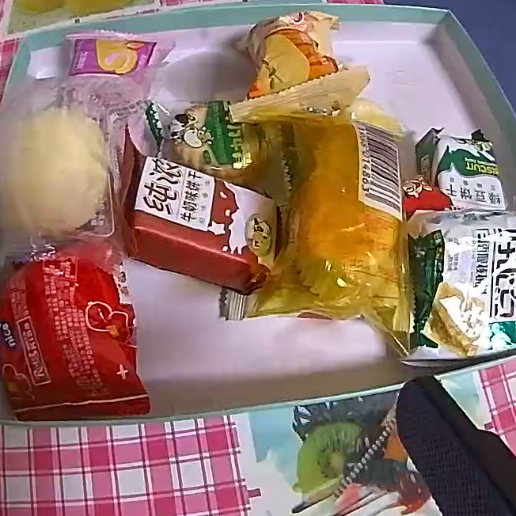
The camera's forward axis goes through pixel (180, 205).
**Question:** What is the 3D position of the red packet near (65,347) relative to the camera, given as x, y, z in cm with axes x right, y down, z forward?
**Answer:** (-4.8, 4.5, 18.1)

